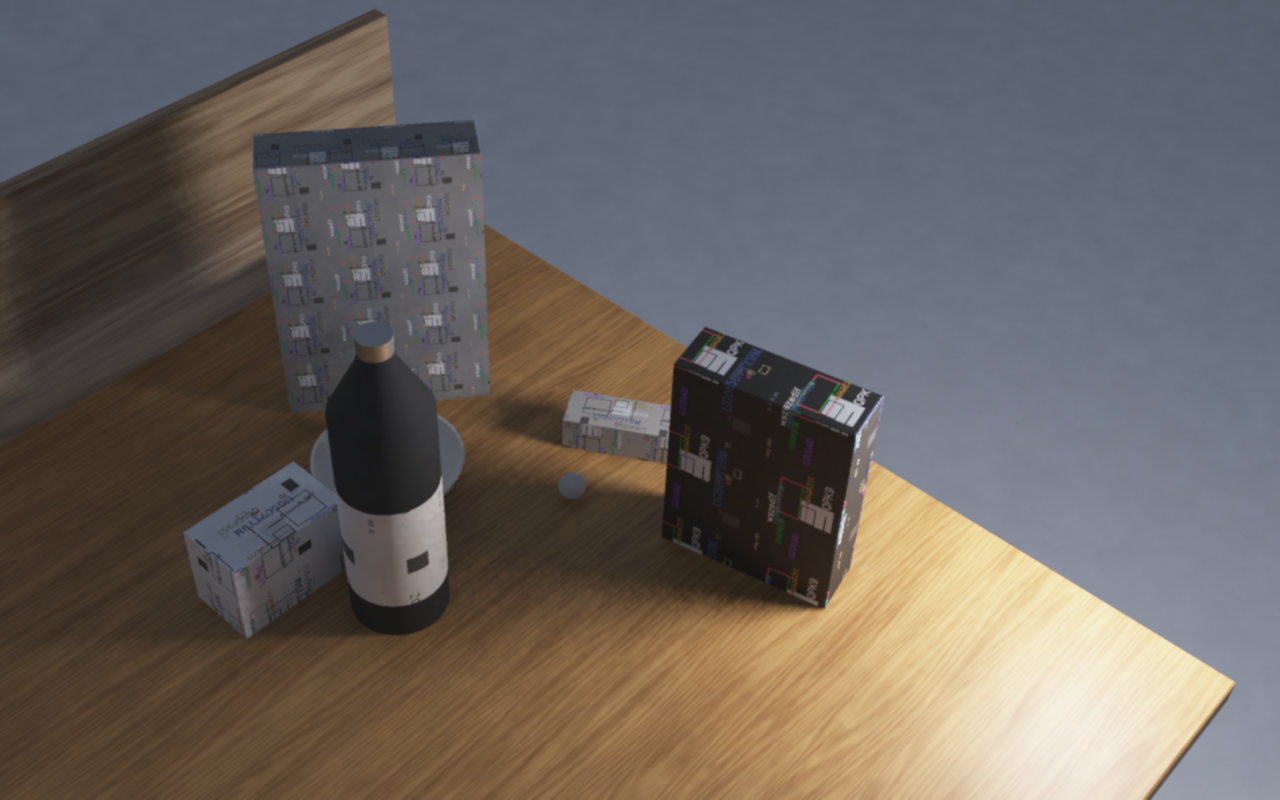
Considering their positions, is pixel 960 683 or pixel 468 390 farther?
pixel 468 390

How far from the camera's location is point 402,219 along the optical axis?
1446mm

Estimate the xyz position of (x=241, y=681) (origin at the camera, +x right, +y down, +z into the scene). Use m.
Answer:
(-0.339, 0.239, 1.347)

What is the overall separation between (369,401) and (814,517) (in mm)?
397

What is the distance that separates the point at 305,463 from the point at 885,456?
1.240 m

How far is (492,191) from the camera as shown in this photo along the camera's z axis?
9.935 feet

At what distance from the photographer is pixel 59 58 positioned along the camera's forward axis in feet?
10.866

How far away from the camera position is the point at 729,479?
1.386 meters

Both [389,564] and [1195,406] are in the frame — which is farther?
[1195,406]

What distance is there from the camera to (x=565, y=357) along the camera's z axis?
1.662 m

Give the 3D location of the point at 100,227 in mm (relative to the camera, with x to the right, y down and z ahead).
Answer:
(-548, -175, 1609)

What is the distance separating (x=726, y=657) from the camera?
4.542 feet

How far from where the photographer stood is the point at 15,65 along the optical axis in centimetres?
328.6

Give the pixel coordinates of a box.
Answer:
(376, 252)

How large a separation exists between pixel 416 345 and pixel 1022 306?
5.163ft

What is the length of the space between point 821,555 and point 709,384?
189 mm

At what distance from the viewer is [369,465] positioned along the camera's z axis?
4.078ft

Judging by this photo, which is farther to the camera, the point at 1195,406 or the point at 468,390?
the point at 1195,406
